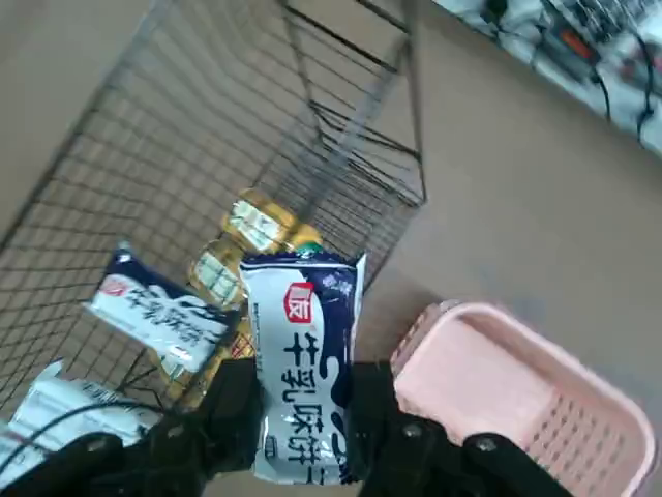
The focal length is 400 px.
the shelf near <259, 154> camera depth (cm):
61.9
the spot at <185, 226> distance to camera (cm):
62.1
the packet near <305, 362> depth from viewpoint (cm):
11.8
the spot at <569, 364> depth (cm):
44.2
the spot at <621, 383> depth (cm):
60.2
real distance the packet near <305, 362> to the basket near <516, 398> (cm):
59.2
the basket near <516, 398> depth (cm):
60.2
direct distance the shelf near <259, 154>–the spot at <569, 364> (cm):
50.1
